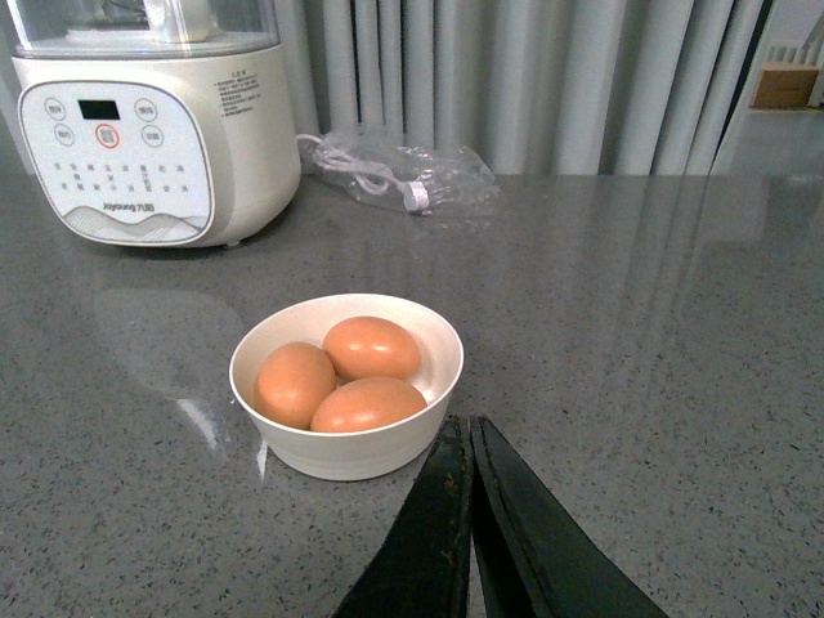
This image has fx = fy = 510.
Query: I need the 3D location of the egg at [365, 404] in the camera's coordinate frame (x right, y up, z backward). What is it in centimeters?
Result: -2.2, -4.1, -23.3
